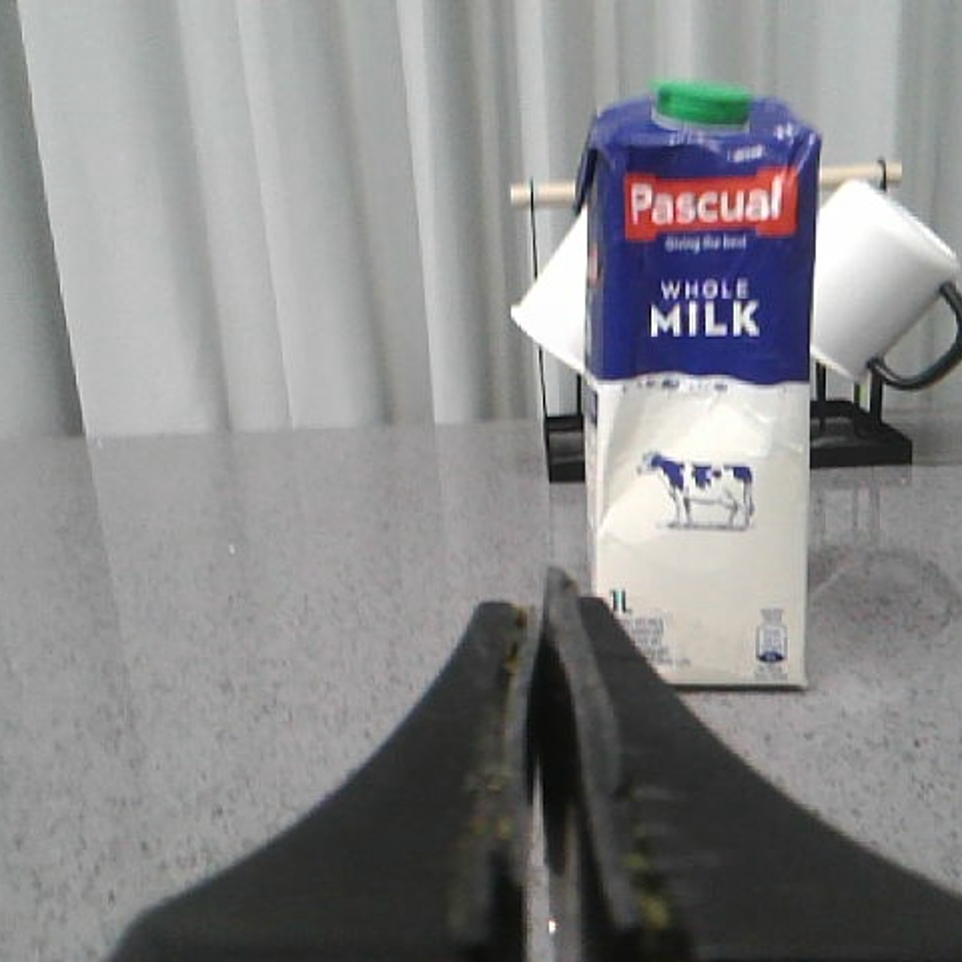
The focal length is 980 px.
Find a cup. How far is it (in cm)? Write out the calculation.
Pixel: (882, 265)
Endpoints: (890, 385), (899, 205)
Apparent span = sqrt((899 - 890)**2 + (385 - 205)**2) = 180 px
Physical span ~ 10.3 cm
Depth = focal length * physical span / apparent span = 980 * 10.3 / 180 = 56.1 cm
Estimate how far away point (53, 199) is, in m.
0.763
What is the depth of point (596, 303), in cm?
33.4
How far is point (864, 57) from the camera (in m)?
0.713
